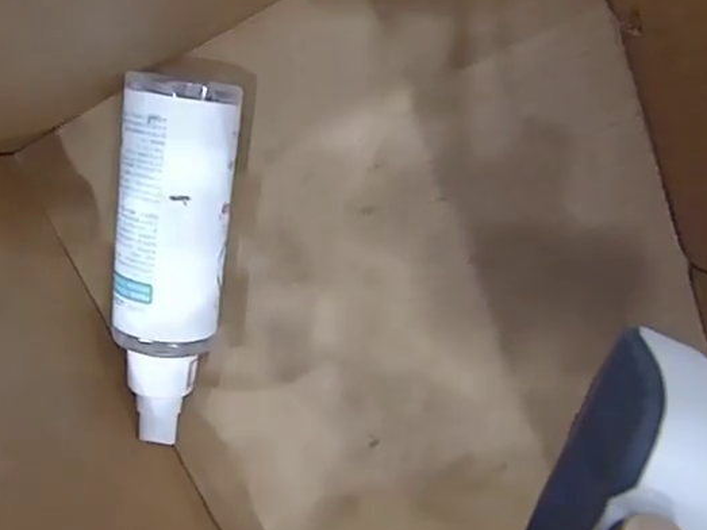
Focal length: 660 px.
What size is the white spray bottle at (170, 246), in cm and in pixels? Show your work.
Actual size: about 14.1 cm
Edges: (152, 443), (186, 78)
Size in the image = sqrt((186 - 152)^2 + (443 - 78)^2) = 367 px
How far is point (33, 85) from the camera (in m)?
0.192
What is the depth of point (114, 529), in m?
0.233
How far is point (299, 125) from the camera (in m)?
0.242
